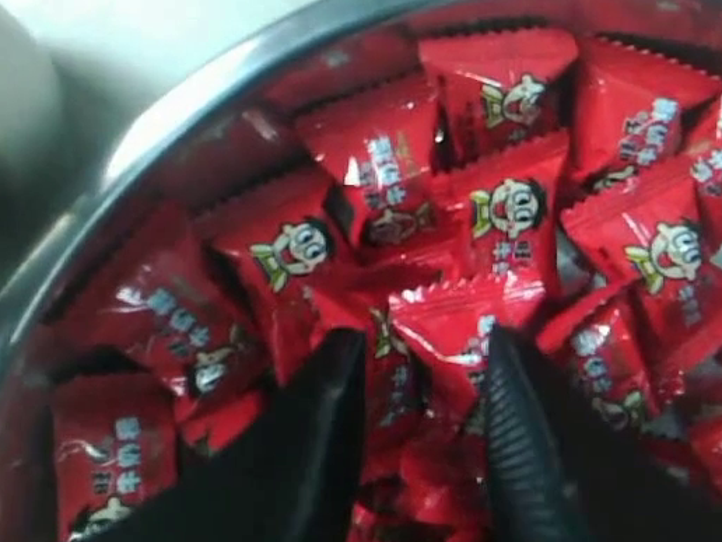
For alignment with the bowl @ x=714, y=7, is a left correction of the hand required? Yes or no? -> no
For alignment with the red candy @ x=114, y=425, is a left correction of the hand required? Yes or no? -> yes
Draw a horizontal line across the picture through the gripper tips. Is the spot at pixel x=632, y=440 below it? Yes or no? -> yes
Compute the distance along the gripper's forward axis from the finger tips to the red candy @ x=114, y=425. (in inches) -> about 0.3 in
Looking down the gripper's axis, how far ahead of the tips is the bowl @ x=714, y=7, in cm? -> about 2.7 cm
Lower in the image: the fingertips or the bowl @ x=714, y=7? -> the fingertips
